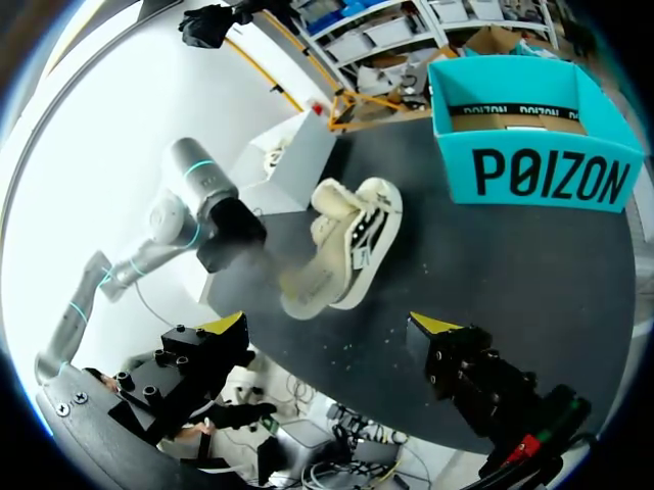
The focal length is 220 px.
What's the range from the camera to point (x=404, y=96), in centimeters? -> Point (x=404, y=96) sits 137.9 cm from the camera.
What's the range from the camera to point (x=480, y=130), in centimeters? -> Point (x=480, y=130) sits 34.5 cm from the camera.
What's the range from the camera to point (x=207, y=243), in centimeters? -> Point (x=207, y=243) sits 29.2 cm from the camera.
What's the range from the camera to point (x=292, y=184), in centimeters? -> Point (x=292, y=184) sits 54.0 cm from the camera.
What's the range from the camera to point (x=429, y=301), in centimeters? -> Point (x=429, y=301) sits 29.5 cm from the camera.
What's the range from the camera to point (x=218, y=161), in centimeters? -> Point (x=218, y=161) sits 150.3 cm from the camera.
